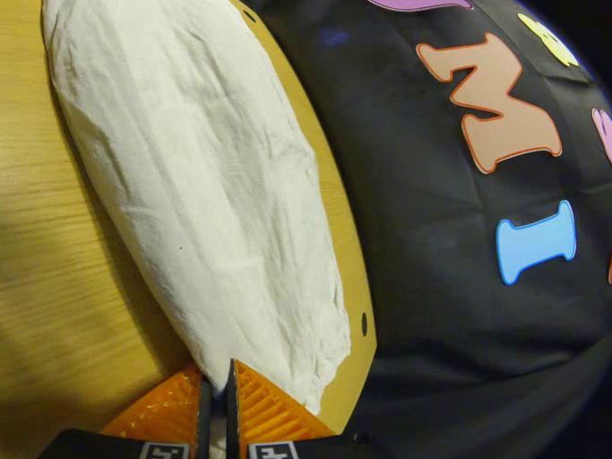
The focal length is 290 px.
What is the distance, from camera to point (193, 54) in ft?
0.59

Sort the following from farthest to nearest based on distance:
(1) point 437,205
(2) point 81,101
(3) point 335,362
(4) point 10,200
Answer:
(1) point 437,205 → (3) point 335,362 → (2) point 81,101 → (4) point 10,200

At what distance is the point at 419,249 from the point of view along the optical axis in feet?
2.23

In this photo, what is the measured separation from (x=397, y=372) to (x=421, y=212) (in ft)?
1.58

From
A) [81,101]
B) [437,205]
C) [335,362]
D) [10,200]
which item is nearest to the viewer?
[10,200]

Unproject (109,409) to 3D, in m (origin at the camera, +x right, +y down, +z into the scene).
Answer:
(-0.072, 0.084, 0.074)

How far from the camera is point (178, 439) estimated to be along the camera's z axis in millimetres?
56

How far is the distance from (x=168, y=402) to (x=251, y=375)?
0.04m

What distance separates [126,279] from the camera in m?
0.11

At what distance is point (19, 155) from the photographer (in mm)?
67

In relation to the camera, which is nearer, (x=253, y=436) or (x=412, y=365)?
(x=253, y=436)

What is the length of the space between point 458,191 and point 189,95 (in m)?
0.64

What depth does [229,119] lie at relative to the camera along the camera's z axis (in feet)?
0.66

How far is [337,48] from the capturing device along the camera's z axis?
2.085ft

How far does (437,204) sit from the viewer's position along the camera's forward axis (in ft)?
2.13

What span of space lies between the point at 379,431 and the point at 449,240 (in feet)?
1.76

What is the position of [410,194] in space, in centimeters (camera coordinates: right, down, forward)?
(26.1, -9.7, 66.9)

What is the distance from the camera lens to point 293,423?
7.7 cm

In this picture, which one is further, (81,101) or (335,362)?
(335,362)

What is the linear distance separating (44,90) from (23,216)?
0.07 meters

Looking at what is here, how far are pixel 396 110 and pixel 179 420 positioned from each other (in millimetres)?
752

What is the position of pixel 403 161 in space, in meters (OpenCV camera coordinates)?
(0.249, -0.183, 0.664)

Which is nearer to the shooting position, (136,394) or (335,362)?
(136,394)
